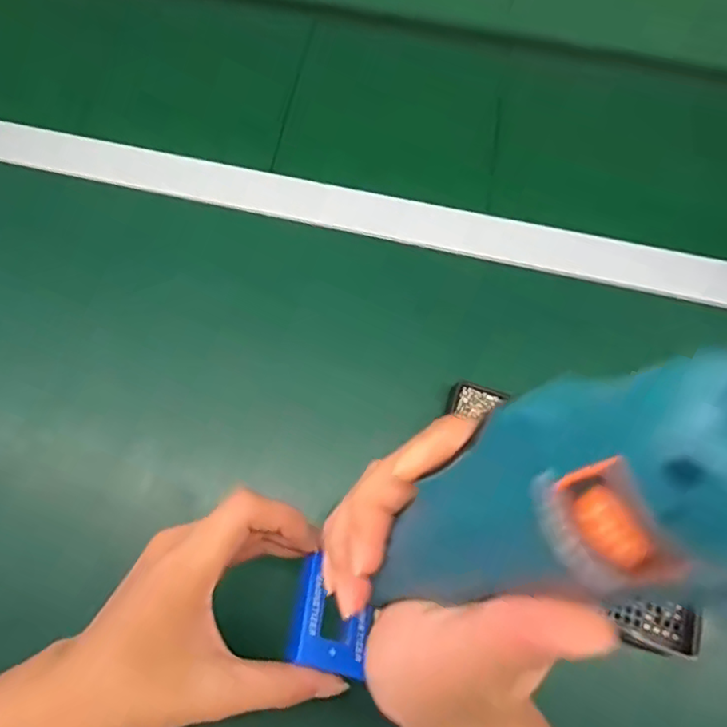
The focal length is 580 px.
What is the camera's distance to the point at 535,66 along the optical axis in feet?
1.63

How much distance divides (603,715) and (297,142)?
0.50 meters

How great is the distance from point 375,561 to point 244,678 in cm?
13.1

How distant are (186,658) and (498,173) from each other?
1.454ft

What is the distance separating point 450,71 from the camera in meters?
0.50

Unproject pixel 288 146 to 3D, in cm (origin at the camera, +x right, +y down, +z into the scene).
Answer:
(-7.2, -19.5, 50.5)

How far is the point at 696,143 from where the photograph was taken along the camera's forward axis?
90.0cm

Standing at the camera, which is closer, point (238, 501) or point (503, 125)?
point (238, 501)

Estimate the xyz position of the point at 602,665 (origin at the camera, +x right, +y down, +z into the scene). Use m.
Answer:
(0.161, 0.210, 0.448)

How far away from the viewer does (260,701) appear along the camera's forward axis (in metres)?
0.28

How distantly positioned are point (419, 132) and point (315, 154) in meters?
0.09

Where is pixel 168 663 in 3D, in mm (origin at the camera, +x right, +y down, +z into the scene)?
(-92, 137, 262)

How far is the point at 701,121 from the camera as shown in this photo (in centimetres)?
89.0

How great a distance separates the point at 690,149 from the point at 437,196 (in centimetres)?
56.9

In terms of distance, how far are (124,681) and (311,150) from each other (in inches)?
16.64

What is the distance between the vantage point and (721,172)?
89.5cm

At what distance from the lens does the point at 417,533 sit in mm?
190

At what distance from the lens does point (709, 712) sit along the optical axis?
42.0 centimetres

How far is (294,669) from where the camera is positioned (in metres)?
0.28
